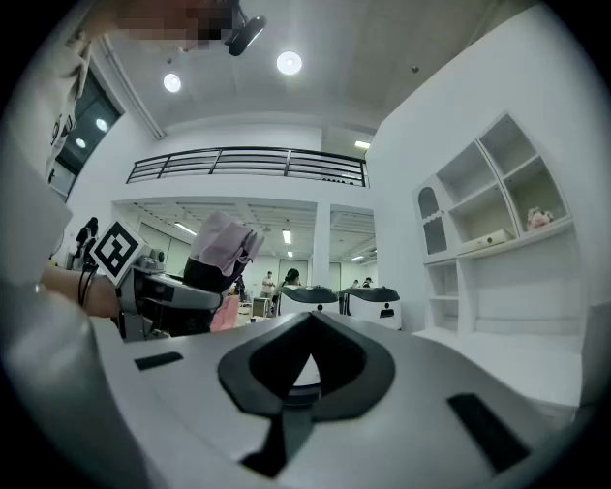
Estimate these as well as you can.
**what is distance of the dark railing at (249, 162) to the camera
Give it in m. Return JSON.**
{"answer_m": 2.47}

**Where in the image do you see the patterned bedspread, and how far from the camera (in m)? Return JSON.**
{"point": null, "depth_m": null}

